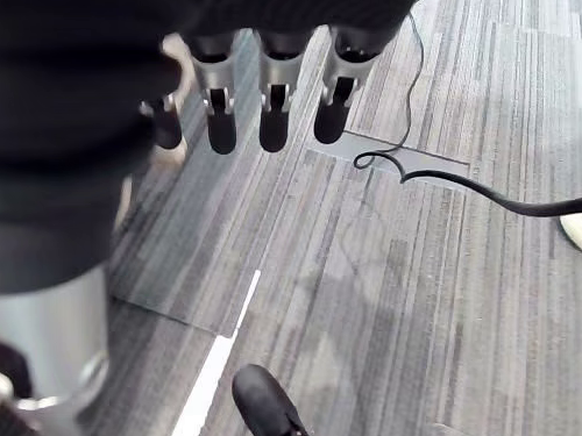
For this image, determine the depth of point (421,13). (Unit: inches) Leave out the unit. 37.6
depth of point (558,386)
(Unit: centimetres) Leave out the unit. 58.0
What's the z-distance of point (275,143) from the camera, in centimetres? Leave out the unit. 18.9
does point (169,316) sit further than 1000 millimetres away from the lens nope
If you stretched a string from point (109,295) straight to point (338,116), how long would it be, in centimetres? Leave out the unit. 58.0
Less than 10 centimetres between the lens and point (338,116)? nope
